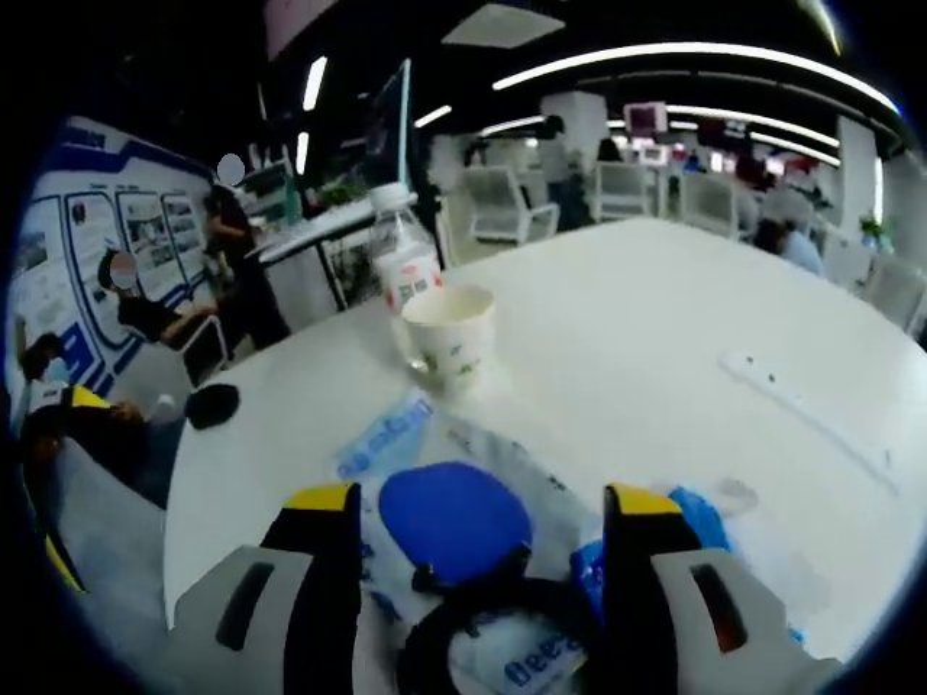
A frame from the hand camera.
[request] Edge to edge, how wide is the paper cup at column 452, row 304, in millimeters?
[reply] Around 62 millimeters, I'd say.
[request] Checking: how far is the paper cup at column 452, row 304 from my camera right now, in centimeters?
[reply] Close to 26 centimeters.
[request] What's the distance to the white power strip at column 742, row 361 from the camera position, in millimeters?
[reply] 232 millimeters or so.
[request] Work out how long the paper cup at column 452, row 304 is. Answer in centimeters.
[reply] It measures roughly 9 centimeters.
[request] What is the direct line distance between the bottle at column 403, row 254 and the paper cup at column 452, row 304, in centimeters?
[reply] Somewhere around 6 centimeters.
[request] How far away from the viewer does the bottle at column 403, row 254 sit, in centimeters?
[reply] Close to 24 centimeters.
